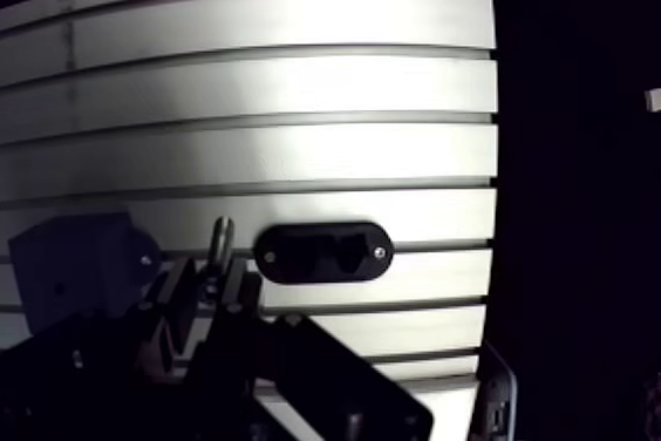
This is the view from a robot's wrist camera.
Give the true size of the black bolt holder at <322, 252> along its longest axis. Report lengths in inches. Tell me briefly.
Best guess, 4.1 in.
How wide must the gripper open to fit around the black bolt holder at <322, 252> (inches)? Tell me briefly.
Around 1.7 in across.
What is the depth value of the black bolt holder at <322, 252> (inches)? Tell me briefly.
12.5 in from the camera.
